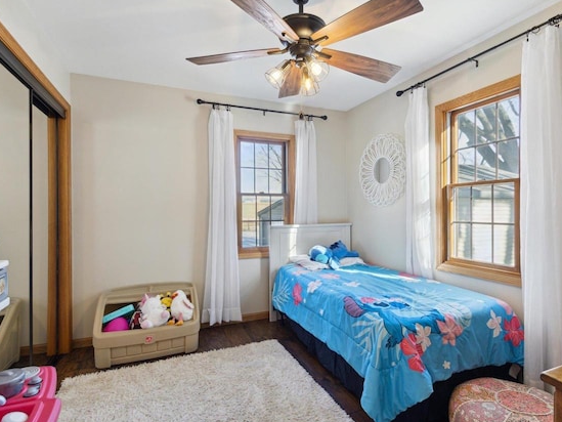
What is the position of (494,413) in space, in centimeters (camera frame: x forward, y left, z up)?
(155, -110, -104)

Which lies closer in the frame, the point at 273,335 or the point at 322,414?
the point at 322,414

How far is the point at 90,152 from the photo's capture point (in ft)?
10.6

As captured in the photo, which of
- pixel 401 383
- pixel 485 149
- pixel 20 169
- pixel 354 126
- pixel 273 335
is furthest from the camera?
pixel 354 126

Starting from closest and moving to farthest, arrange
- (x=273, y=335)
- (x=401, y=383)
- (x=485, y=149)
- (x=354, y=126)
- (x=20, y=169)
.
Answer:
(x=401, y=383) < (x=20, y=169) < (x=485, y=149) < (x=273, y=335) < (x=354, y=126)

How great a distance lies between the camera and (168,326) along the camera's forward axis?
2894mm

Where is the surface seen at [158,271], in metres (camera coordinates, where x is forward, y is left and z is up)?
(3.44, 1.31, -0.65)

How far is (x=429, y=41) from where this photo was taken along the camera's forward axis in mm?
2472

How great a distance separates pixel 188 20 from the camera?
2.29m

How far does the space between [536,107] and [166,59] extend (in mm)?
2936

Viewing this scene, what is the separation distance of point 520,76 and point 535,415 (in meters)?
2.14

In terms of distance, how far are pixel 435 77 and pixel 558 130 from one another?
1.25m

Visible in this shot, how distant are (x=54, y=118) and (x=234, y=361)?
273 cm

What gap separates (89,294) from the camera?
322 cm

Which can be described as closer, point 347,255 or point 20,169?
point 20,169

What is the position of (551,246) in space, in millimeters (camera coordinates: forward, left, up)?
(1848, -1679, -219)

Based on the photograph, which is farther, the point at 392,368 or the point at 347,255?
the point at 347,255

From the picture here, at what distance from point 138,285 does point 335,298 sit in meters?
2.13

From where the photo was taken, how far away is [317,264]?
11.3 ft

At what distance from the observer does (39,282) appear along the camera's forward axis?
260 centimetres

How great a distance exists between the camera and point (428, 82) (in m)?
2.96

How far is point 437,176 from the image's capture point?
2.85 m

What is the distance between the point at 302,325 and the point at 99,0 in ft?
9.40
